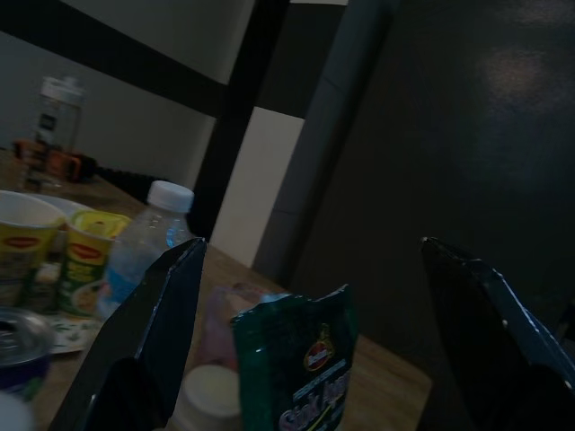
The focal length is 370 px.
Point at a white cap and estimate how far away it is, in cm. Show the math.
Pixel: (171, 197)
Endpoints: (150, 190), (192, 204)
Size in pixels = √((192 - 150)² + (204 - 190)²) = 44 px
Actual size ≈ 3.1 cm
Depth = focal length · actual size / size in pixels = 370 · 3.1 / 44 = 26.1 cm
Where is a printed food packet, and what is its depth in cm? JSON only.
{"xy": [294, 340], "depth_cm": 20.8}
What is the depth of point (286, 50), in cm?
73.7
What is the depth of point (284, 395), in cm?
19.2
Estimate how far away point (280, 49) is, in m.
0.742
